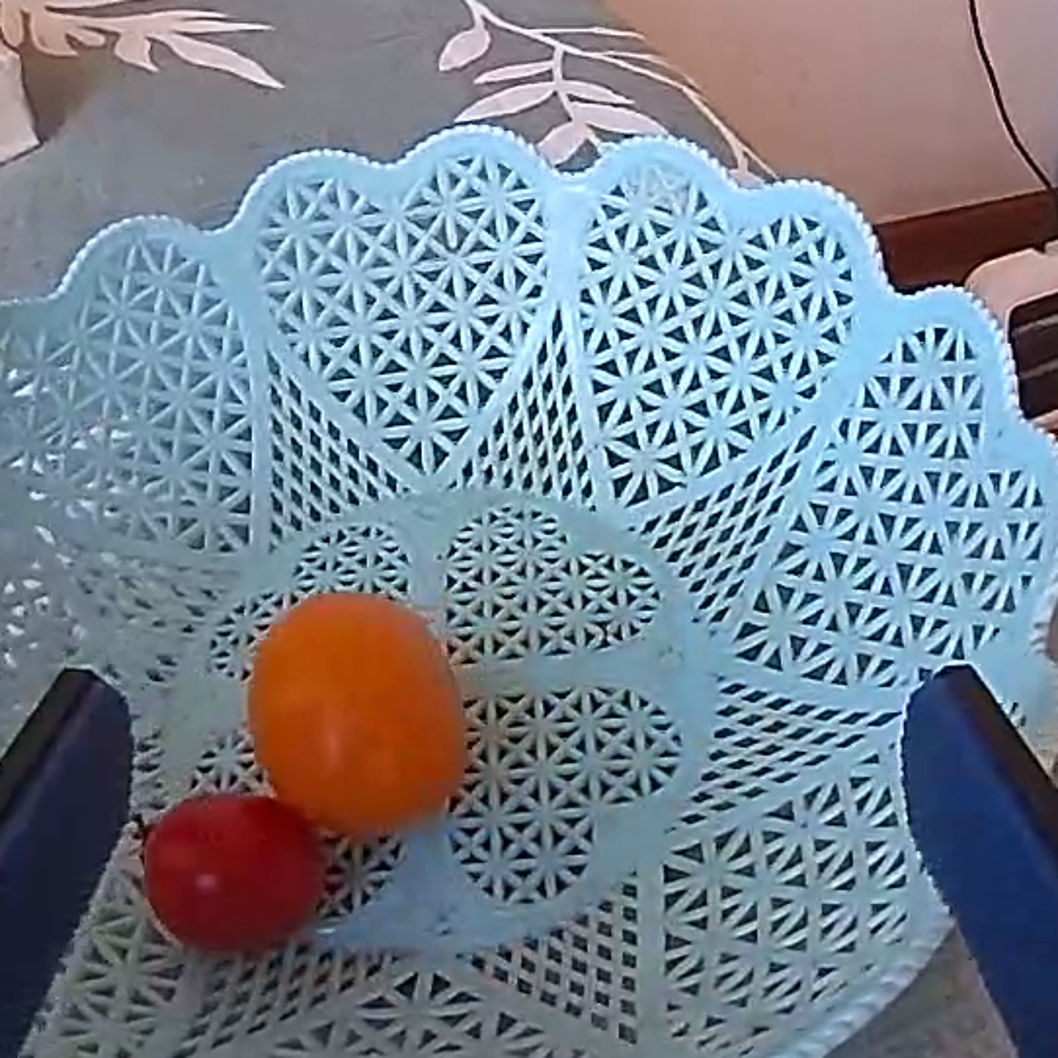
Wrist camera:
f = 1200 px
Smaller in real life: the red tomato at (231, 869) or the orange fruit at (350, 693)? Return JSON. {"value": "red tomato"}
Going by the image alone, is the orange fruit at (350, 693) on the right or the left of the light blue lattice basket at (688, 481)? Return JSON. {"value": "left"}
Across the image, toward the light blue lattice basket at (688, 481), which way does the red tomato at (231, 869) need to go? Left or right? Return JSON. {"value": "right"}
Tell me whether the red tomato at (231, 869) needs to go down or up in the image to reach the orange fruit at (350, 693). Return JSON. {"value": "up"}
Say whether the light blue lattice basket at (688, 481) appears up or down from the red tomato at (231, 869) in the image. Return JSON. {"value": "up"}
